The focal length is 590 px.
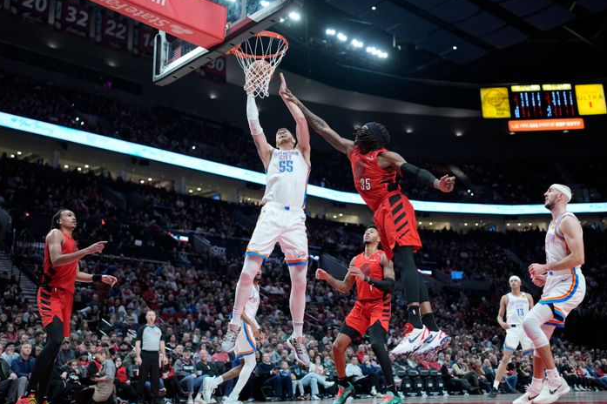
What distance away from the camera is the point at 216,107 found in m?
35.6

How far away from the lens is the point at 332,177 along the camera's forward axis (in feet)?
125

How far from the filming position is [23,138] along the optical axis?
29.9 m

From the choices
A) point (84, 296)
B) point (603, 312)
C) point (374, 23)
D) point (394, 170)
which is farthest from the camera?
point (603, 312)

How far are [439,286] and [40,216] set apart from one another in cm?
2136

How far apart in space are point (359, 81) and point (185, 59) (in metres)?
26.2

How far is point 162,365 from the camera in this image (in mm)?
12523

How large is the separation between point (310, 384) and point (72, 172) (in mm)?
18532

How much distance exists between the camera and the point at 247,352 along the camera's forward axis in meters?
8.76

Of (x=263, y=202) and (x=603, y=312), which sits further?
(x=603, y=312)

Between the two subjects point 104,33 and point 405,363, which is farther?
point 104,33

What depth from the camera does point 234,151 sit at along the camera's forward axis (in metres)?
35.3

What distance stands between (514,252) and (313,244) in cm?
1418

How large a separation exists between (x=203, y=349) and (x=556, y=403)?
26.6 ft

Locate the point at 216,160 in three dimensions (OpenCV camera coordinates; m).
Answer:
(-4.83, -2.29, 32.79)

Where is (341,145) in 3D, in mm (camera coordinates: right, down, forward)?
(419, -615, 6485)

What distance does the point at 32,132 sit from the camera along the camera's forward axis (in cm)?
2631

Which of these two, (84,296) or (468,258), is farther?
(468,258)

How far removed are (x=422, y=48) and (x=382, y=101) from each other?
7.87 metres

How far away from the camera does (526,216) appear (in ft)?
141

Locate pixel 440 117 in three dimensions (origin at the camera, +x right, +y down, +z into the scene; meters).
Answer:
(8.77, -5.39, 38.08)

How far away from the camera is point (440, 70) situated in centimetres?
3613

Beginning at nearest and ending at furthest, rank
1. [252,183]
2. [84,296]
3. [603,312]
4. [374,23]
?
[84,296] → [374,23] → [603,312] → [252,183]
